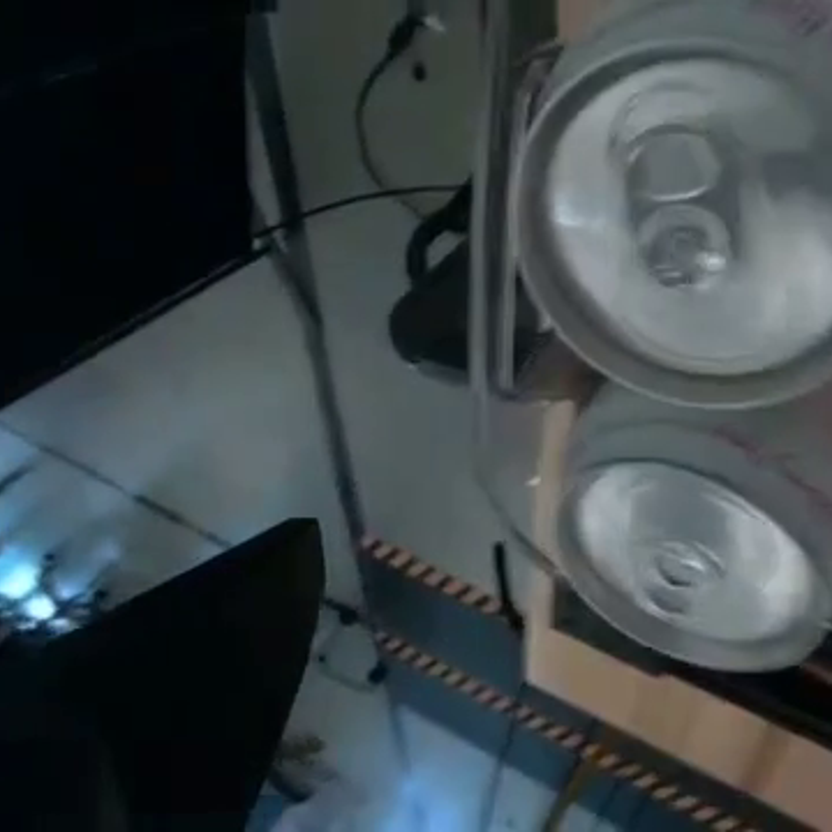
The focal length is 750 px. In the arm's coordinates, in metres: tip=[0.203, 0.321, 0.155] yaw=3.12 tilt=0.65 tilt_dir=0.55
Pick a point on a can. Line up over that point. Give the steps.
Can: at (712, 495)
Going straight down, the gripper lands at: (661, 444)
Error right in the image ≈ 0.011 m
Error up in the image ≈ -0.005 m
Image right, in the arm's axes = (cos(yaw), sin(yaw)) = (cos(3.12), sin(3.12)) = (-1.000, 0.022)
Image up, in the arm's axes = (-sin(yaw), cos(yaw)) = (-0.022, -1.000)
Move = error right × image right + error up × image up = 0.011 × (-1.000, 0.022) + (-0.005) × (-0.022, -1.000) = (-0.011, 0.005) m
Goal = tip + move = (0.203, 0.321) + (-0.011, 0.005) = (0.192, 0.326) m
Length of the move = √((-0.011)² + 0.005²) = 0.012 m
Already lined up (within 0.02 m)? 0.012 < 0.02, so yes
